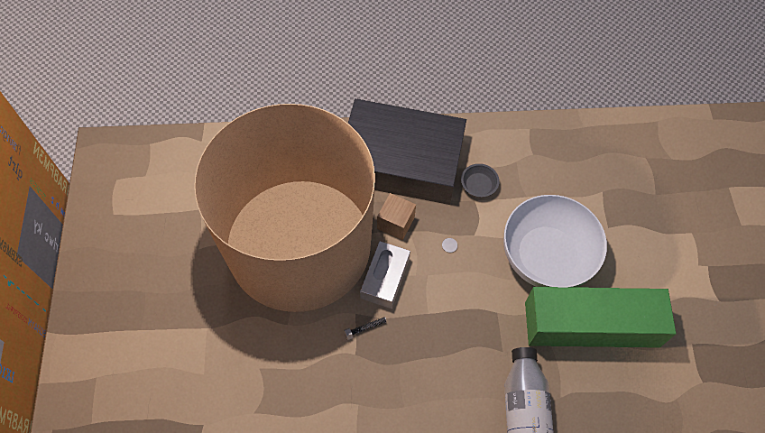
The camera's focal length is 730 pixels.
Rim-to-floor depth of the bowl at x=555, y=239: 4 centimetres
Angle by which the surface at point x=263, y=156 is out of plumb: 2 degrees
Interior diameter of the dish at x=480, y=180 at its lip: 5 centimetres
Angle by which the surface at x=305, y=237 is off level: 0 degrees
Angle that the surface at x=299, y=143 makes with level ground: 88 degrees
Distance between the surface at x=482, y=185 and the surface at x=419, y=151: 11 centimetres
